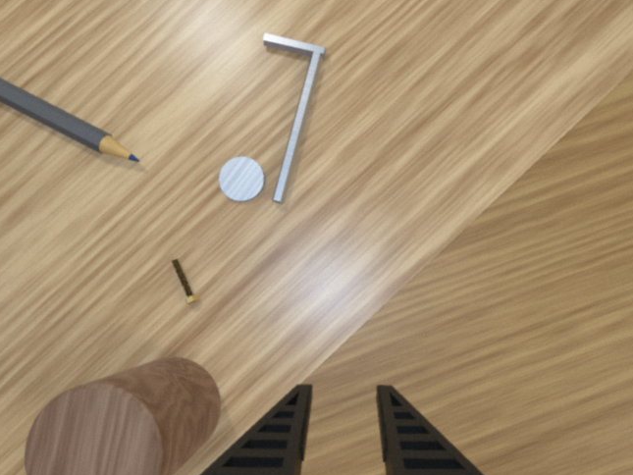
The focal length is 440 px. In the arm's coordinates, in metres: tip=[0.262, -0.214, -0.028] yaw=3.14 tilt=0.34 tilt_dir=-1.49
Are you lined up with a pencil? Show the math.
Pencil: pixel (60, 120)
Going straight down, the gripper lands at: (349, 356)
Error right in the picture ≈ -0.123 m
Error up in the picture ≈ 0.098 m
Picture right, in the arm's axes = (cos(yaw), sin(yaw)) = (cos(3.14), sin(3.14)) = (-1.000, 0.002)
Picture up, in the arm's axes = (-sin(yaw), cos(yaw)) = (-0.002, -1.000)
Move = error right × picture right + error up × picture up = -0.123 × (-1.000, 0.002) + 0.098 × (-0.002, -1.000) = (0.123, -0.098) m
New position = tip + move = (0.262, -0.214) + (0.123, -0.098) = (0.385, -0.312) m
Length of the move = √(0.123² + (-0.098)²) = 0.157 m
Lined up (within 0.02 m)? 0.157 ≥ 0.02, so no
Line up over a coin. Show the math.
Coin: pixel (241, 179)
Going straight down, the gripper lands at: (349, 356)
Error right in the picture ≈ -0.047 m
Error up in the picture ≈ 0.075 m
Picture right, in the arm's axes = (cos(yaw), sin(yaw)) = (cos(3.14), sin(3.14)) = (-1.000, 0.002)
Picture up, in the arm's axes = (-sin(yaw), cos(yaw)) = (-0.002, -1.000)
Move = error right × picture right + error up × picture up = -0.047 × (-1.000, 0.002) + 0.075 × (-0.002, -1.000) = (0.047, -0.075) m
New position = tip + move = (0.262, -0.214) + (0.047, -0.075) = (0.309, -0.289) m
Length of the move = √(0.047² + (-0.075)²) = 0.089 m
Lined up before moving (within 0.02 m)? 0.089 ≥ 0.02, so no
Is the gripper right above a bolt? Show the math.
Bolt: pixel (184, 283)
Going straight down, the gripper lands at: (349, 356)
Error right in the picture ≈ -0.070 m
Error up in the picture ≈ 0.030 m
Picture right, in the arm's axes = (cos(yaw), sin(yaw)) = (cos(3.14), sin(3.14)) = (-1.000, 0.002)
Picture up, in the arm's axes = (-sin(yaw), cos(yaw)) = (-0.002, -1.000)
Move = error right × picture right + error up × picture up = -0.070 × (-1.000, 0.002) + 0.030 × (-0.002, -1.000) = (0.070, -0.030) m
New position = tip + move = (0.262, -0.214) + (0.070, -0.030) = (0.332, -0.244) m
Length of the move = √(0.070² + (-0.030)²) = 0.076 m
Lined up (within 0.02 m)? 0.076 ≥ 0.02, so no
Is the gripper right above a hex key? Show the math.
Hex key: pixel (301, 107)
Going straight down, the gripper lands at: (349, 356)
Error right in the picture ≈ -0.022 m
Error up in the picture ≈ 0.105 m
Picture right, in the arm's axes = (cos(yaw), sin(yaw)) = (cos(3.14), sin(3.14)) = (-1.000, 0.002)
Picture up, in the arm's axes = (-sin(yaw), cos(yaw)) = (-0.002, -1.000)
Move = error right × picture right + error up × picture up = -0.022 × (-1.000, 0.002) + 0.105 × (-0.002, -1.000) = (0.022, -0.105) m
New position = tip + move = (0.262, -0.214) + (0.022, -0.105) = (0.284, -0.319) m
Length of the move = √(0.022² + (-0.105)²) = 0.107 m
Lined up (within 0.02 m)? 0.107 ≥ 0.02, so no
